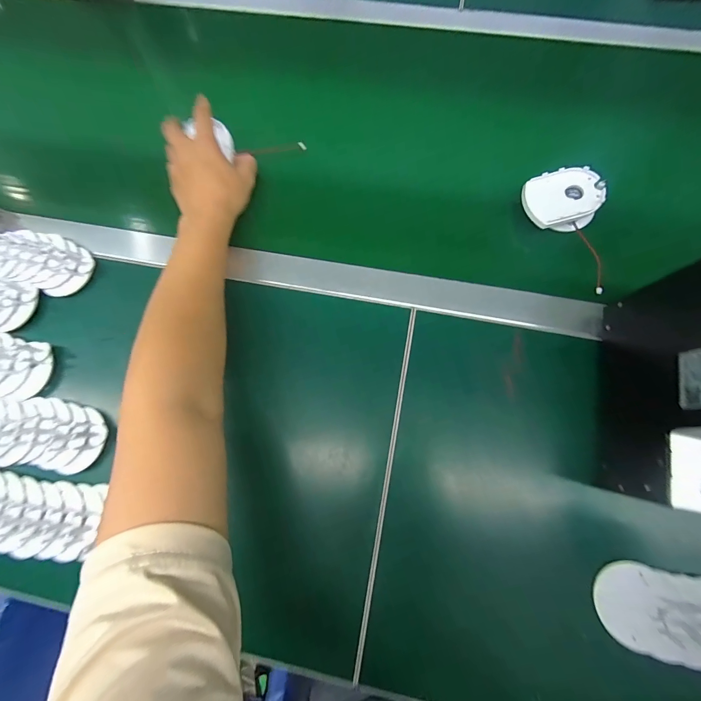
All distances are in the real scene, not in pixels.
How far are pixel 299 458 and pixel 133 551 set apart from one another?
26.1 centimetres

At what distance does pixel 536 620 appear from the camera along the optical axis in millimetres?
527

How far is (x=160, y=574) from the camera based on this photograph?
16.0cm

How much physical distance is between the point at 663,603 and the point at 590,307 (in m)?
0.265

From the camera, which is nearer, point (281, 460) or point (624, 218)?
point (281, 460)

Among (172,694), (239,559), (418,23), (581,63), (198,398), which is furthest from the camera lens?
(418,23)

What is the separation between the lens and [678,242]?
1.333 feet

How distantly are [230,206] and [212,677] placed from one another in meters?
0.386

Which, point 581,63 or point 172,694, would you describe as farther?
point 581,63

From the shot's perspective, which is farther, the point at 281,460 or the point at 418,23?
the point at 418,23

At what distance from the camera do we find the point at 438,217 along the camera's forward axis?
46.0cm

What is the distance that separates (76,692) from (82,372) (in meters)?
0.312

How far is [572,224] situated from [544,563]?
0.512 meters

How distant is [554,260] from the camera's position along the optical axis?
0.398m

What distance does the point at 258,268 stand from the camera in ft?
1.243

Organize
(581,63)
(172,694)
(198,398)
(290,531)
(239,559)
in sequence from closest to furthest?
1. (172,694)
2. (198,398)
3. (239,559)
4. (290,531)
5. (581,63)

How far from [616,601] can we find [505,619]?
353 mm

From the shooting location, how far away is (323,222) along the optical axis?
1.717ft

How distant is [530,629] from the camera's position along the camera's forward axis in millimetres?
528

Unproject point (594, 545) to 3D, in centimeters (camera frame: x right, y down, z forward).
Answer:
(35.6, 28.4, 48.2)

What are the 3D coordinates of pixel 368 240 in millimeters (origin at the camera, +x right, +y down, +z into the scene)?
(28, -172, 517)

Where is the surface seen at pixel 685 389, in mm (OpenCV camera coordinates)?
(236, 27, 232)

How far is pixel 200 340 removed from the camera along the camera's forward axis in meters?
0.269
